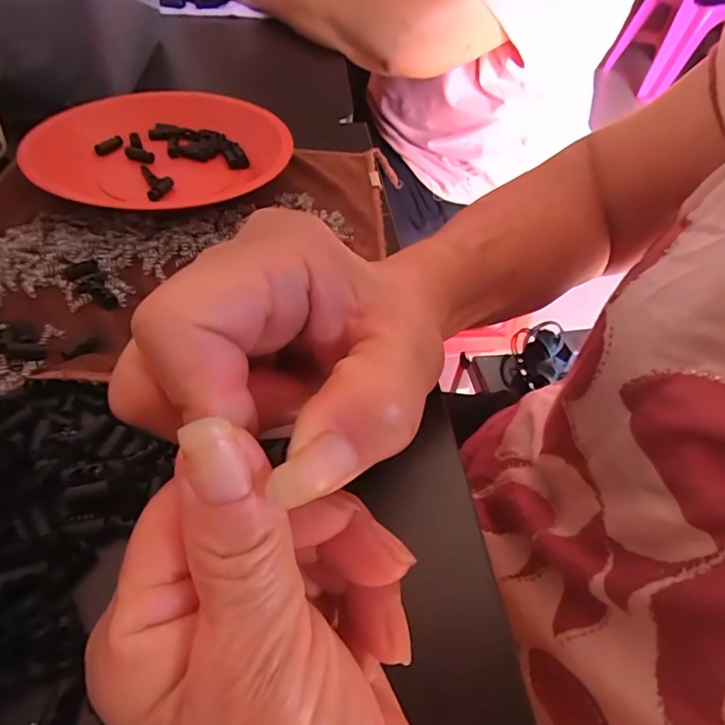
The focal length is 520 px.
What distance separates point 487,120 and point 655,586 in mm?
744

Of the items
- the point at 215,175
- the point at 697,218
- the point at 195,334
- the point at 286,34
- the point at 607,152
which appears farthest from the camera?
the point at 286,34

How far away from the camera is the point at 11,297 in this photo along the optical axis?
12.16 inches

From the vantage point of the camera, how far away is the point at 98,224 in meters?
0.36

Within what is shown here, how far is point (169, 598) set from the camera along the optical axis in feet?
0.40

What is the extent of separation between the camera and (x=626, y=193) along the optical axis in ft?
1.01

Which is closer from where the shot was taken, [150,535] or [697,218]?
[150,535]

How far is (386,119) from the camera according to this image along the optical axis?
2.902 ft

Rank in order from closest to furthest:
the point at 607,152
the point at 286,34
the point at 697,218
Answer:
the point at 697,218 < the point at 607,152 < the point at 286,34

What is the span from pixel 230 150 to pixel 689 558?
0.41 m

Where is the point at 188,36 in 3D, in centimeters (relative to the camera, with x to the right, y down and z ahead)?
(-25.2, -47.2, 72.7)

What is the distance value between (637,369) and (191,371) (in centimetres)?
18.5

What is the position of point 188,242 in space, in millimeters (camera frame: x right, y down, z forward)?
(-119, -82, 346)

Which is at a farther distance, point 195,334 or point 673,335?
point 673,335

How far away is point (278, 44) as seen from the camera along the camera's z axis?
75.9 cm

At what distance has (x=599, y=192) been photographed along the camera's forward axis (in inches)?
12.37

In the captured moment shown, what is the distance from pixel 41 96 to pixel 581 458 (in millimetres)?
556

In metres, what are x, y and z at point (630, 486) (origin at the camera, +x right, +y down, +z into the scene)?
(0.111, 0.051, 0.222)

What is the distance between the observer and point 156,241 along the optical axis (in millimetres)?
343

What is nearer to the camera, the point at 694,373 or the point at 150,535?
the point at 150,535

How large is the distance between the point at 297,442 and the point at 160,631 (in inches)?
2.09

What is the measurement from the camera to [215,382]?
0.12 m

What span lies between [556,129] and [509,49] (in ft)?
0.71
